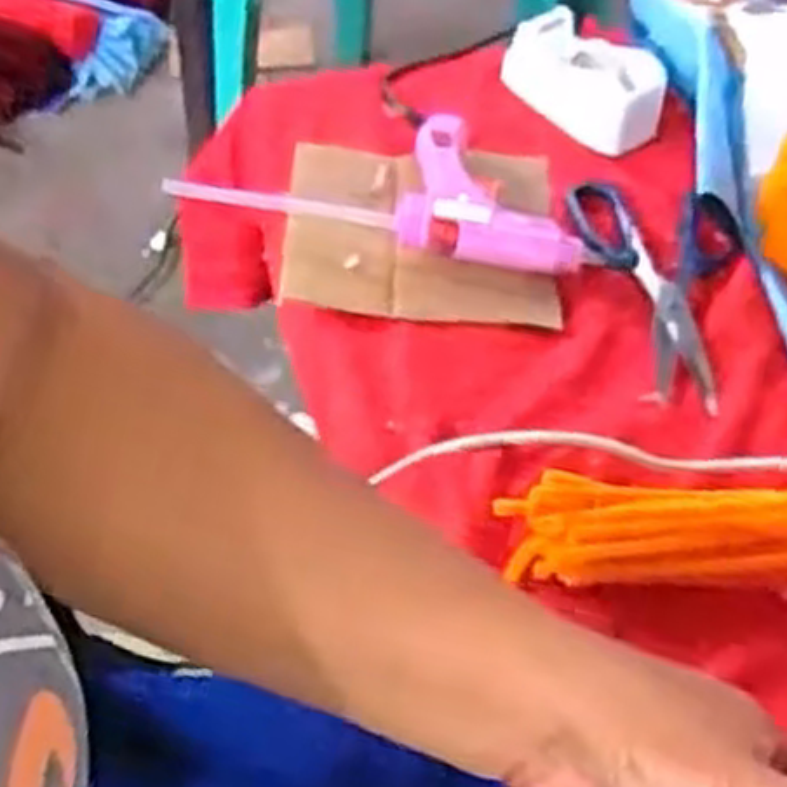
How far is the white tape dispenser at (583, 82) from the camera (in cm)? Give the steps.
Edges: (508, 45), (660, 124)
Physical size ≈ 10.8 cm
Size in the image = sqrt((660 - 508)^2 + (124 - 45)^2) = 171 px
Focal length ≈ 1290 px
Depth = focal length * physical size / size in the image = 1290 * 10.8 / 171 = 81.5 cm
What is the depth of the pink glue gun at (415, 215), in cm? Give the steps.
Edges: (164, 180), (573, 271)
Physical size ≈ 24.0 cm
Size in the image = sqrt((573 - 164)^2 + (271 - 180)^2) = 419 px
Depth = focal length * physical size / size in the image = 1290 * 24.0 / 419 = 73.9 cm
